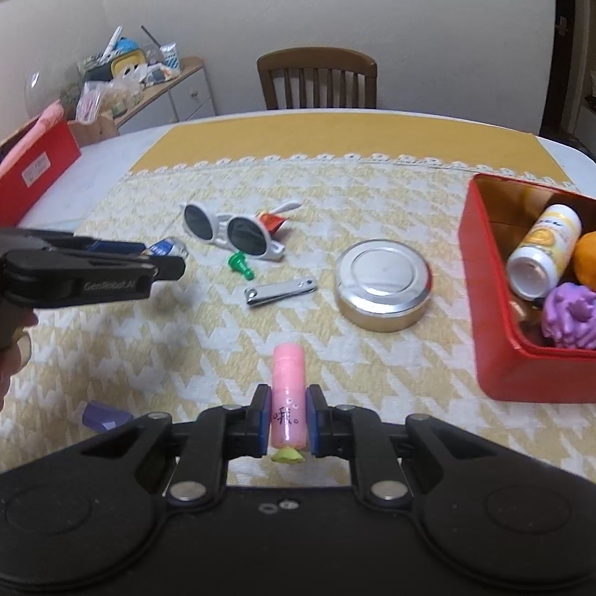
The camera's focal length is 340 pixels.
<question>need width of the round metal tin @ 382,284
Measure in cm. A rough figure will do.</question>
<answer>The round metal tin @ 382,284: about 7 cm.</answer>
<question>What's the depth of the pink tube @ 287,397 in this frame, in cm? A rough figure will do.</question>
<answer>About 14 cm from the camera.</answer>
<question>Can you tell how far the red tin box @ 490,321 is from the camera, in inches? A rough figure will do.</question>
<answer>8 in or so.</answer>
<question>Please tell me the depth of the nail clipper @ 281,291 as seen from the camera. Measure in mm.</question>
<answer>269 mm or so.</answer>
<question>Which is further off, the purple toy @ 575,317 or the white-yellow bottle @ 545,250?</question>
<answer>The white-yellow bottle is deeper.</answer>
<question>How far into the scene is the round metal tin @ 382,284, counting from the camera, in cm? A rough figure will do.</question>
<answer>24 cm.</answer>
